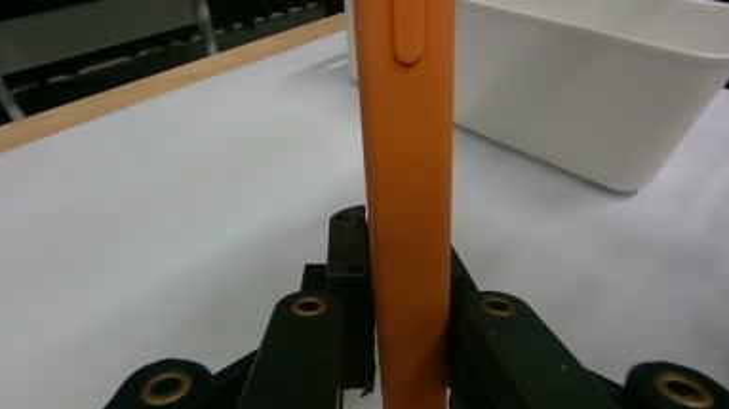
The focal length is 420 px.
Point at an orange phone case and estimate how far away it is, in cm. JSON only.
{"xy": [404, 27], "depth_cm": 5.6}
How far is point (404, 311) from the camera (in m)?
0.076
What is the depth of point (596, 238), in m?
0.245
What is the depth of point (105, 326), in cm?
20.8
